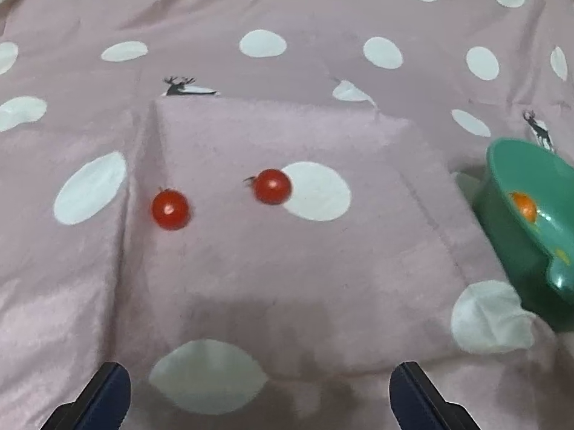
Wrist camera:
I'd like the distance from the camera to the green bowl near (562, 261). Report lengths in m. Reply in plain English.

The z-distance from the camera to the green bowl near (562, 261) is 0.195 metres.

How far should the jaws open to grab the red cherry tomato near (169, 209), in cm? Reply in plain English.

The width of the red cherry tomato near (169, 209) is 2.7 centimetres.

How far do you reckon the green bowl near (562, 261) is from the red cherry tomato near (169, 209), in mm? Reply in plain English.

Taking depth into account, the green bowl near (562, 261) and the red cherry tomato near (169, 209) are 280 millimetres apart.

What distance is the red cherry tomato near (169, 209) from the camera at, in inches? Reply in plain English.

Along the camera's viewing axis, the red cherry tomato near (169, 209) is 10.0 inches out.

